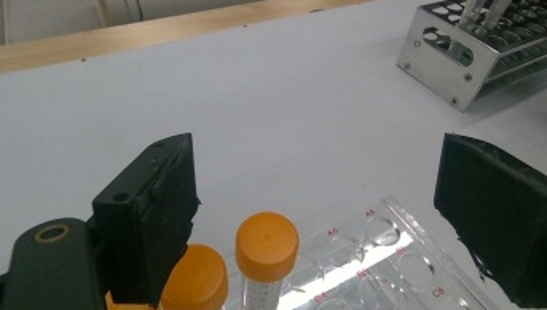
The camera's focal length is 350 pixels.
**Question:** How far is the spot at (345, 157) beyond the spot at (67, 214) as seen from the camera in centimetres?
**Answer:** About 5.9 cm.

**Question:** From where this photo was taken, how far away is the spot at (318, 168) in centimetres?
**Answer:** Around 29.3 cm.

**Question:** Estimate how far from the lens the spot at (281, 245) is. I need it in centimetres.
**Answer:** That's 11.0 cm.

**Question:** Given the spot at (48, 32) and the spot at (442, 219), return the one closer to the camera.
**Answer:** the spot at (442, 219)

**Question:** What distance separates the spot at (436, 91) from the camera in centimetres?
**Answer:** The depth is 37.8 cm.

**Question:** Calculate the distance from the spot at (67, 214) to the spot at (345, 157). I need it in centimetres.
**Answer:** Around 22.0 cm.

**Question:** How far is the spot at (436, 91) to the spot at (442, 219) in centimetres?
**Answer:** They're about 17.2 cm apart.

